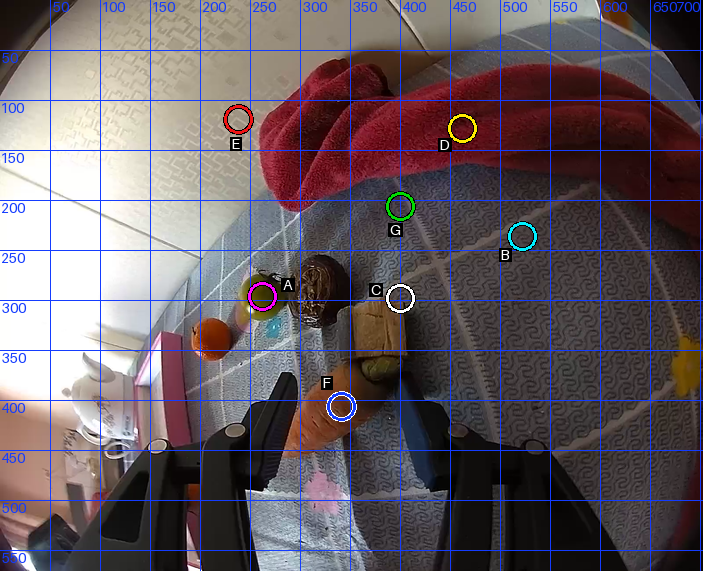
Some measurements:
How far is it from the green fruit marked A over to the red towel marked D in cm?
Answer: ~16.0 centimetres
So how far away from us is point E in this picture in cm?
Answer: ~20.5 centimetres
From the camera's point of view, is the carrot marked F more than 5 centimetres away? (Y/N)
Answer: Y
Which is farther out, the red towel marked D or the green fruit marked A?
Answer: the green fruit
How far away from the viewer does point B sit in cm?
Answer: ~10.8 centimetres
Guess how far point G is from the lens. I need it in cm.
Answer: ~15.7 centimetres
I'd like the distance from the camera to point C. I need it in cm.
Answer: ~14.0 centimetres
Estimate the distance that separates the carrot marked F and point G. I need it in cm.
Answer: ~12.1 centimetres
